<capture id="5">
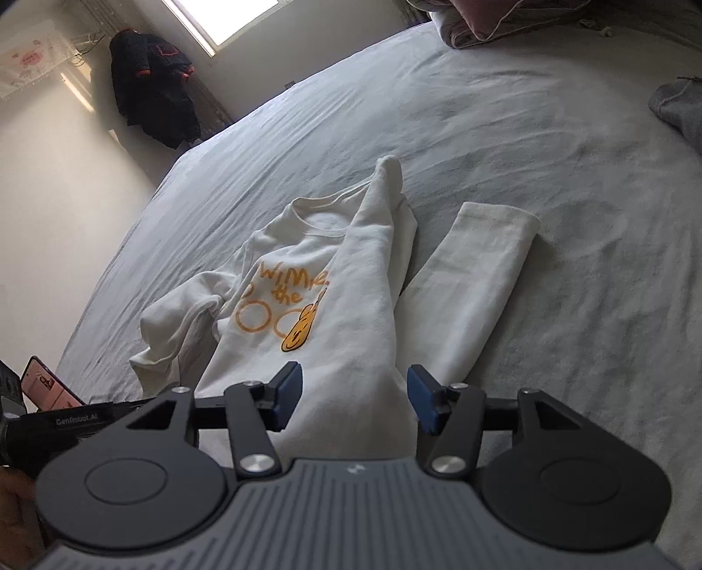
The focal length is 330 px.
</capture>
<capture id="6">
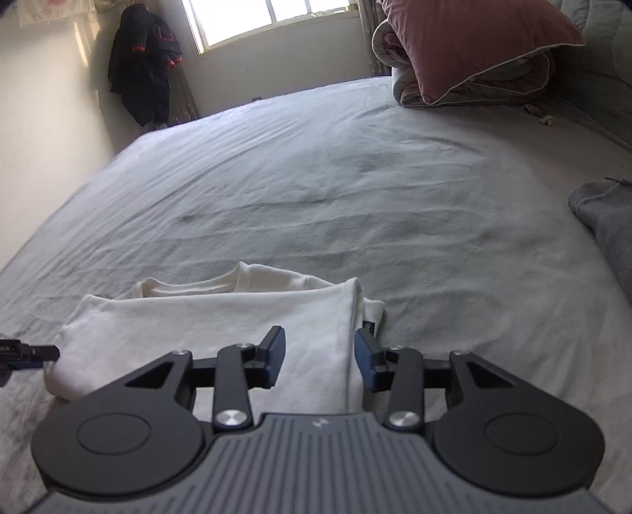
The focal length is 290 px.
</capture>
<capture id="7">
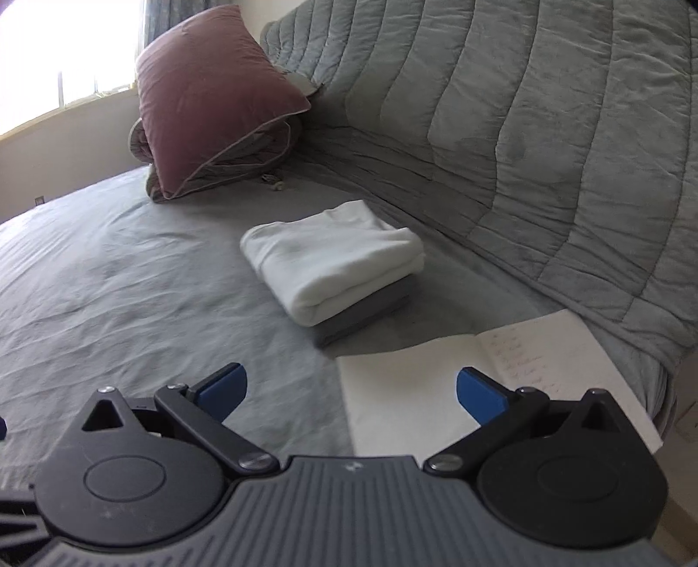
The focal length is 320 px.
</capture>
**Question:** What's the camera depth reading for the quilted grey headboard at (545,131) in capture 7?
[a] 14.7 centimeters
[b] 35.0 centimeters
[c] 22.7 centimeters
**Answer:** b

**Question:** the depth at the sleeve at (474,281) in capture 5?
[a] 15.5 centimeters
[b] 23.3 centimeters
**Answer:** b

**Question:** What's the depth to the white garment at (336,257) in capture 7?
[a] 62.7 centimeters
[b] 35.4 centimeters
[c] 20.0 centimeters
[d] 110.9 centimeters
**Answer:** b

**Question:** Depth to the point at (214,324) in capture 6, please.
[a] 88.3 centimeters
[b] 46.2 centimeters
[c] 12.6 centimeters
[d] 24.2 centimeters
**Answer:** d

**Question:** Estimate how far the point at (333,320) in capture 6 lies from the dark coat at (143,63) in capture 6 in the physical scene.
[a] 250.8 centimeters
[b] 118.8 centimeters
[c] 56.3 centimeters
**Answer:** a

